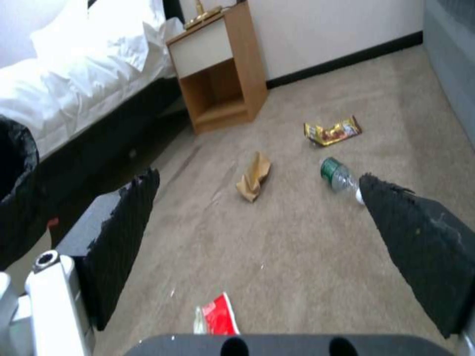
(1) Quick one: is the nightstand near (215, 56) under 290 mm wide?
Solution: no
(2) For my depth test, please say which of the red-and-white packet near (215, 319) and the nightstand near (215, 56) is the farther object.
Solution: nightstand
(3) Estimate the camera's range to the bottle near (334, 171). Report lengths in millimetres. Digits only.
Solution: 670
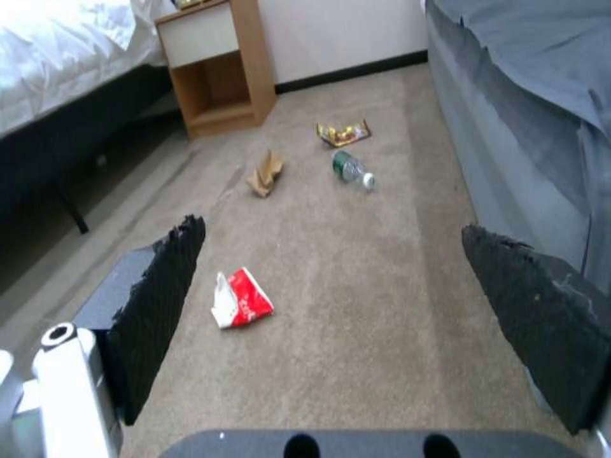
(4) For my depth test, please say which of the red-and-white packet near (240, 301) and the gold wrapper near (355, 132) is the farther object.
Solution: gold wrapper
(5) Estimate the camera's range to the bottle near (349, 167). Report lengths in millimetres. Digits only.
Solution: 914
